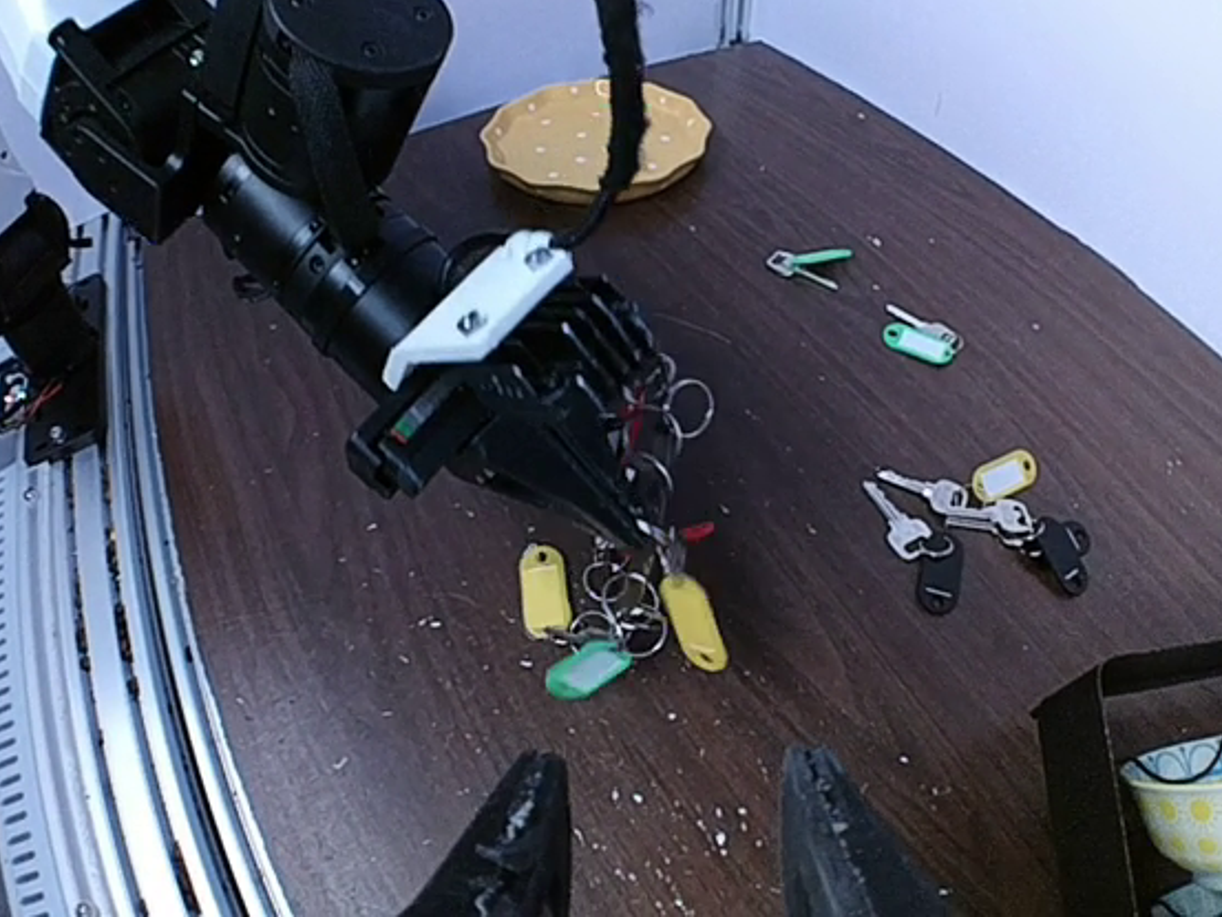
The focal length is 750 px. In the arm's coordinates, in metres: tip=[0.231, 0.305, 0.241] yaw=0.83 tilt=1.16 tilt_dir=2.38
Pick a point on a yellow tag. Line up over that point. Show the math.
Yellow tag: pixel (683, 597)
Going straight down, the gripper lands at: (658, 897)
Gap right in the image: about 0.011 m
Gap up in the image: about 0.113 m
Image right, in the arm's axes = (cos(yaw), sin(yaw)) = (cos(0.83), sin(0.83)) = (0.675, 0.738)
Image up, in the arm's axes = (-sin(yaw), cos(yaw)) = (-0.738, 0.675)
Move = gap right * image right + gap up * image up = 0.011 * (0.675, 0.738) + 0.113 * (-0.738, 0.675) = (-0.076, 0.084) m
Target = tip + move = (0.231, 0.305) + (-0.076, 0.084) = (0.155, 0.389) m
Distance to move = sqrt((-0.076)^2 + 0.084^2) = 0.113 m
Lined up before the move (within 0.02 m)? 0.113 >= 0.02, so no
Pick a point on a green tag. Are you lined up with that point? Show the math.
Green tag: pixel (599, 661)
Going straight down, the gripper lands at: (658, 897)
Gap right in the image: about -0.026 m
Gap up in the image: about 0.107 m
Image right, in the arm's axes = (cos(yaw), sin(yaw)) = (cos(0.83), sin(0.83)) = (0.675, 0.738)
Image up, in the arm's axes = (-sin(yaw), cos(yaw)) = (-0.738, 0.675)
Move = gap right * image right + gap up * image up = -0.026 * (0.675, 0.738) + 0.107 * (-0.738, 0.675) = (-0.097, 0.053) m
Target = tip + move = (0.231, 0.305) + (-0.097, 0.053) = (0.134, 0.358) m
Distance to move = sqrt((-0.097)^2 + 0.053^2) = 0.111 m
Lined up (within 0.02 m)? 0.111 >= 0.02, so no
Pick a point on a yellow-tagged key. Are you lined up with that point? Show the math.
Yellow-tagged key: pixel (1002, 476)
Going straight down, the gripper lands at: (658, 897)
Gap right in the image: about 0.200 m
Gap up in the image: about 0.210 m
Image right, in the arm's axes = (cos(yaw), sin(yaw)) = (cos(0.83), sin(0.83)) = (0.675, 0.738)
Image up, in the arm's axes = (-sin(yaw), cos(yaw)) = (-0.738, 0.675)
Move = gap right * image right + gap up * image up = 0.200 * (0.675, 0.738) + 0.210 * (-0.738, 0.675) = (-0.020, 0.289) m
Target = tip + move = (0.231, 0.305) + (-0.020, 0.289) = (0.211, 0.594) m
Distance to move = sqrt((-0.020)^2 + 0.289^2) = 0.290 m
Lined up (within 0.02 m)? 0.290 >= 0.02, so no
